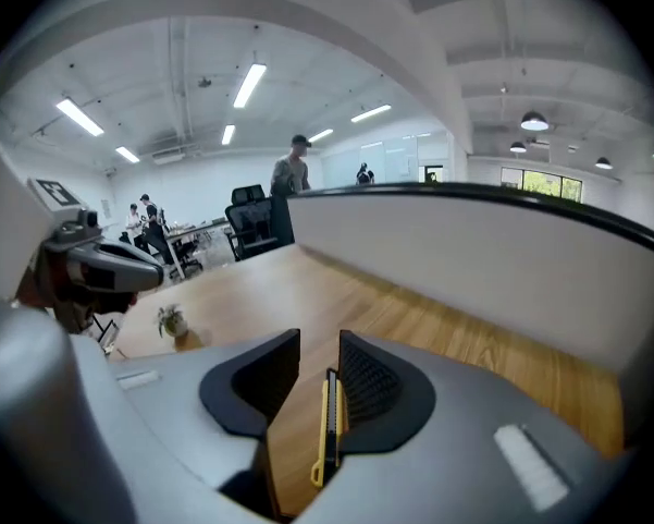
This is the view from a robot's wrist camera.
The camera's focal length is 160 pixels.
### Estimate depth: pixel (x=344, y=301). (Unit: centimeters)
42.7 centimeters

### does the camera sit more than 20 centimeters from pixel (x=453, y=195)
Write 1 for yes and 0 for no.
1

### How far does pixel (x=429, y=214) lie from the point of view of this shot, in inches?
13.1 inches

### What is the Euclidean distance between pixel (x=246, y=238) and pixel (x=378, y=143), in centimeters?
509.7 centimeters

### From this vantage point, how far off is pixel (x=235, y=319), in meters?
0.389 meters

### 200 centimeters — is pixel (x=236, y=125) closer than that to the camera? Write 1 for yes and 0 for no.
0

